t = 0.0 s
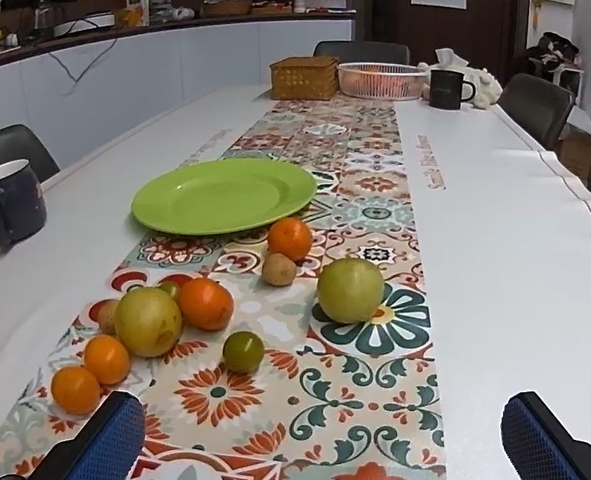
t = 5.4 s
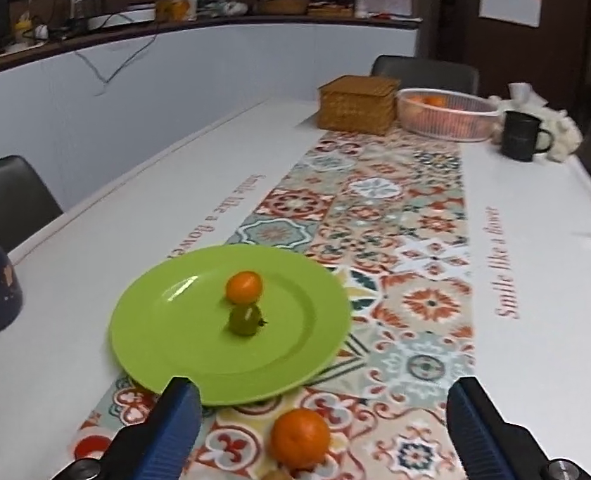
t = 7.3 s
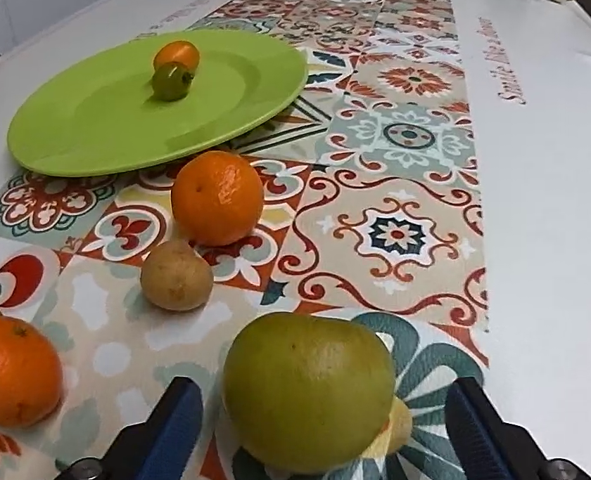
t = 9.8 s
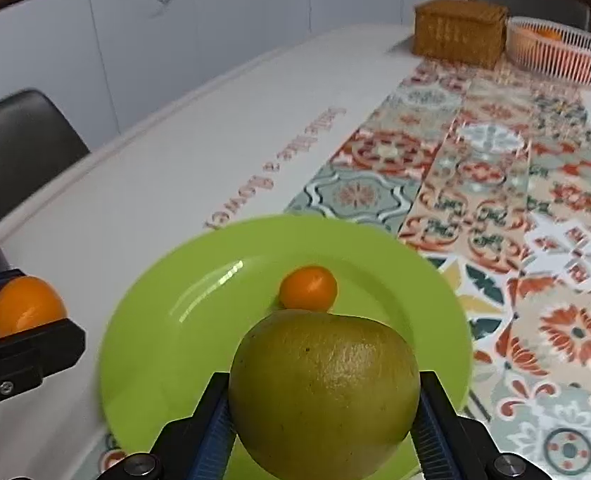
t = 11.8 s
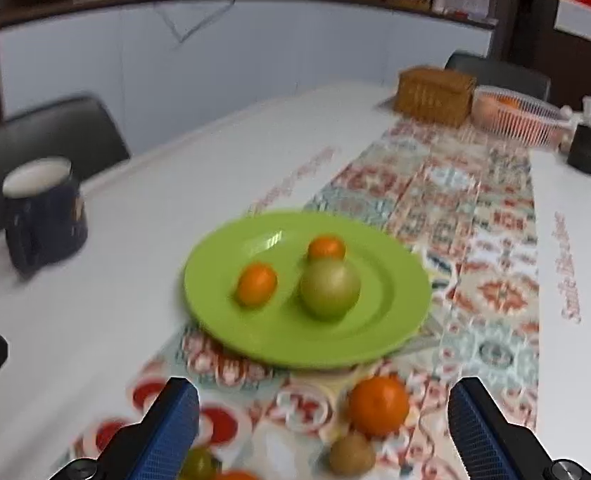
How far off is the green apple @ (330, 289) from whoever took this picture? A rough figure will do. 34 cm
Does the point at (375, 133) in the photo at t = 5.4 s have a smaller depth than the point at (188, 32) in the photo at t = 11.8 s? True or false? True
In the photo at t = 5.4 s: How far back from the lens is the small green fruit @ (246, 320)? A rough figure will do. 37 cm
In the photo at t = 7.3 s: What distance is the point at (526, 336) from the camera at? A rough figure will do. 16 cm
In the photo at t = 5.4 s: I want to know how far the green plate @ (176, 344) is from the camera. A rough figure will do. 37 cm
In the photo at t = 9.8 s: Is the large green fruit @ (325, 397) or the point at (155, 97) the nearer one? The large green fruit @ (325, 397)
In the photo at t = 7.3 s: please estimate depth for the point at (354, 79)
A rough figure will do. 32 cm
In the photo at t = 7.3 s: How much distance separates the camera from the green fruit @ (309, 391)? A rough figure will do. 10 cm
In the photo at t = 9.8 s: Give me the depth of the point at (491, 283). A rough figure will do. 29 cm
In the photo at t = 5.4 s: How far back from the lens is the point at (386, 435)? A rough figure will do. 29 cm
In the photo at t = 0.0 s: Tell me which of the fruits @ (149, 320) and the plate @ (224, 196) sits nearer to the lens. The fruits
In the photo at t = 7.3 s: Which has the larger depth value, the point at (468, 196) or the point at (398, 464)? The point at (468, 196)
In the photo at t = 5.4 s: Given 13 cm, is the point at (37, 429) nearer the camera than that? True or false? False
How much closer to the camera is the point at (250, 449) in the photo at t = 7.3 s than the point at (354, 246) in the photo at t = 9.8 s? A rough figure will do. 19 cm
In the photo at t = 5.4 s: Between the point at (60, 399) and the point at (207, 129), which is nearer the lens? The point at (60, 399)
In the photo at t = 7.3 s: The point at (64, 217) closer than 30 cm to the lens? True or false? True
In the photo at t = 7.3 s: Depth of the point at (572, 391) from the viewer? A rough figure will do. 14 cm
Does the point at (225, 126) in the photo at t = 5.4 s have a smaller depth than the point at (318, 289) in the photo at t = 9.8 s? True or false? False
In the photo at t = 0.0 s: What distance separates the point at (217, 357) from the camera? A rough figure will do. 29 cm
